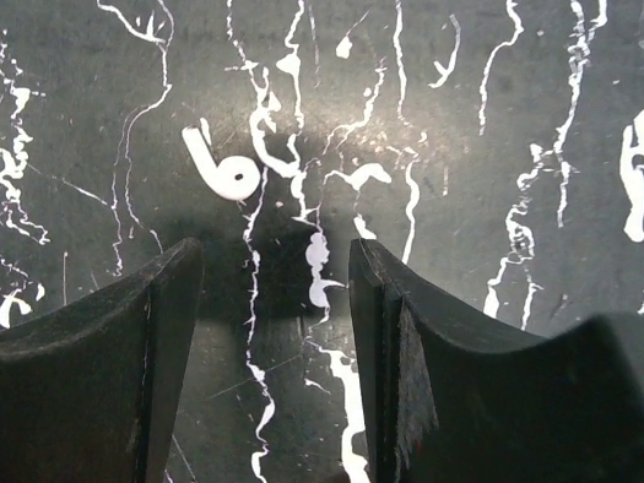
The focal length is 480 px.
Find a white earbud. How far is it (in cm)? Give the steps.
Position in the image: (233, 179)
Endpoints: (189, 150), (256, 189)
Span in the image = √((256 - 189)² + (189 - 150)²) = 78 px
True span ≈ 2.8 cm
Distance = focal length · true span / span in the image = 480 · 2.8 / 78 = 17.2 cm
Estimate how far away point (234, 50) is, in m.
0.176
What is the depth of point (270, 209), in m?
0.181
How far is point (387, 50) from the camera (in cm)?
18.0
